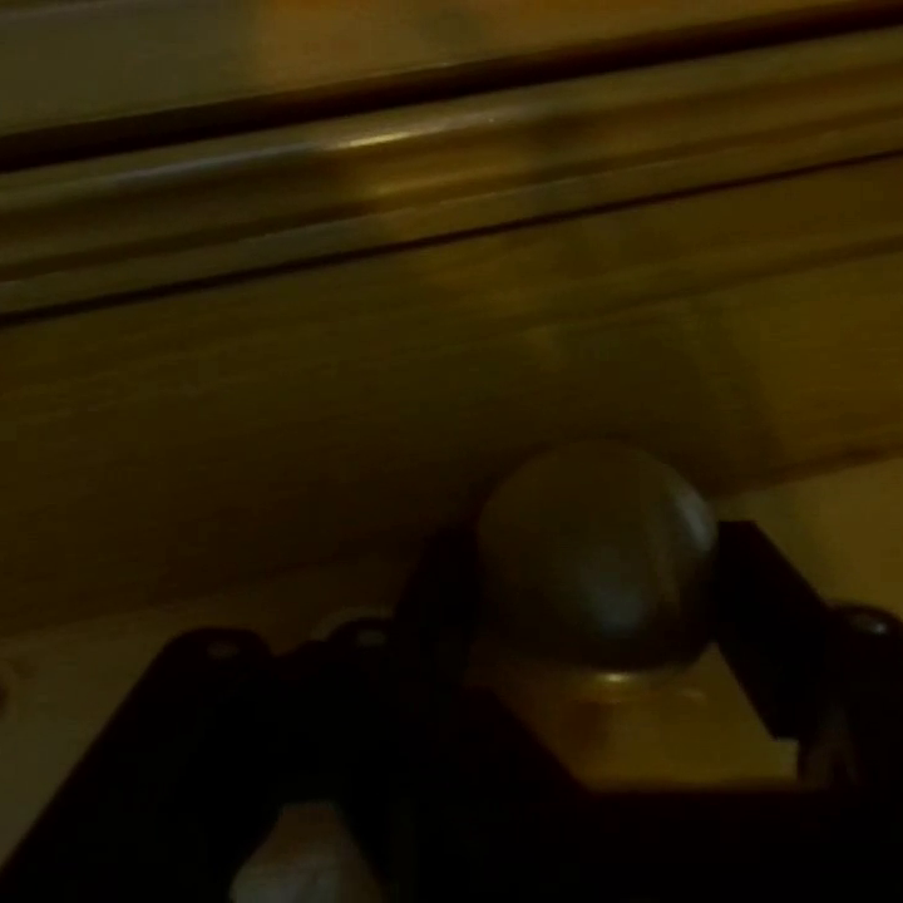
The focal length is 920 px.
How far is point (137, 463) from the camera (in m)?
0.18
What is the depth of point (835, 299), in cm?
20.2
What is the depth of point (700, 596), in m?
0.15
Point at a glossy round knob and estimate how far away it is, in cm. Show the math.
Location: (595, 531)
Edges: (480, 556), (711, 556)
Span in pixels = 711 − 480 = 231 px
Actual span ≈ 3.8 cm
Depth = focal length × actual span ÷ span in pixels = 920 × 3.8 ÷ 231 = 15.1 cm
